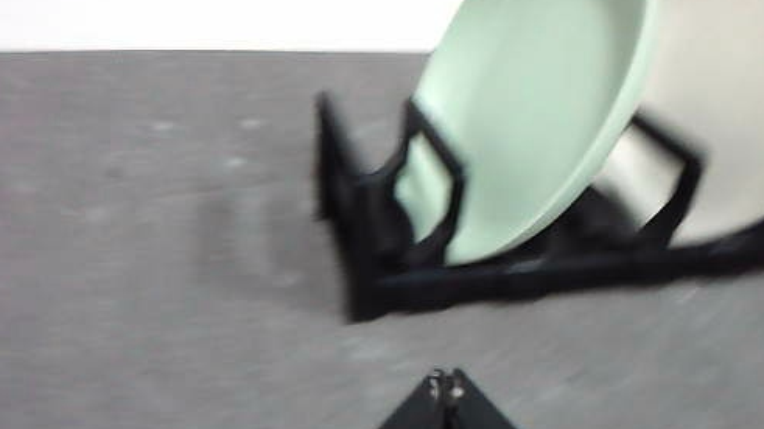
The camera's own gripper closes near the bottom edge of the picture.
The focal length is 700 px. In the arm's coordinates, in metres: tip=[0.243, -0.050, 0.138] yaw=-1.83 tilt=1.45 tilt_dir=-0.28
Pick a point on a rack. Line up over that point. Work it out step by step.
Rack: pixel (592, 246)
Going straight down, the gripper lands: below the image
Error right in the image ≈ 0.102 m
Error up in the image ≈ 0.279 m
Image right, in the arm's axes = (cos(yaw), sin(yaw)) = (cos(-1.83), sin(-1.83)) = (-0.256, -0.967)
Image up, in the arm's axes = (-sin(yaw), cos(yaw)) = (0.967, -0.256)
Move = error right × image right + error up × image up = 0.102 × (-0.256, -0.967) + 0.279 × (0.967, -0.256) = (0.244, -0.170) m
Target = tip + move = (0.243, -0.050) + (0.244, -0.170) = (0.487, -0.220) m
Distance to move = √(0.244² + (-0.170)²) = 0.297 m
Lined up to begin with (within 0.02 m)? 0.297 ≥ 0.02, so no
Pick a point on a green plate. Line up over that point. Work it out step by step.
Green plate: pixel (529, 87)
Going straight down, the gripper lands: below the image
Error right in the image ≈ 0.048 m
Error up in the image ≈ 0.302 m
Image right, in the arm's axes = (cos(yaw), sin(yaw)) = (cos(-1.83), sin(-1.83)) = (-0.256, -0.967)
Image up, in the arm's axes = (-sin(yaw), cos(yaw)) = (0.967, -0.256)
Move = error right × image right + error up × image up = 0.048 × (-0.256, -0.967) + 0.302 × (0.967, -0.256) = (0.280, -0.124) m
Target = tip + move = (0.243, -0.050) + (0.280, -0.124) = (0.523, -0.174) m
Distance to move = √(0.280² + (-0.124)²) = 0.306 m
Lined up to begin with (within 0.02 m)? 0.306 ≥ 0.02, so no
